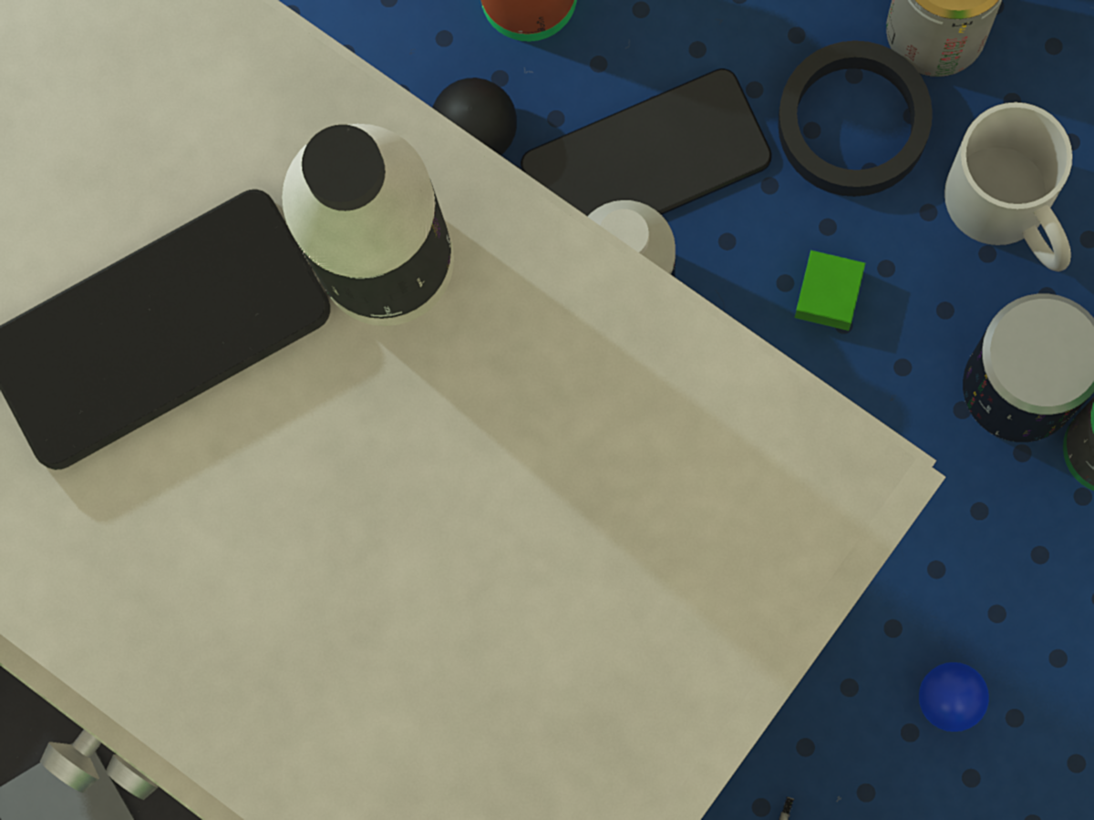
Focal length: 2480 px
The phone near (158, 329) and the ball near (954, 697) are 65 cm apart.
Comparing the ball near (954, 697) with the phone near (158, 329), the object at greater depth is the ball.
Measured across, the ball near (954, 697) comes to 4 cm.
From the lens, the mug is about 161 cm away.
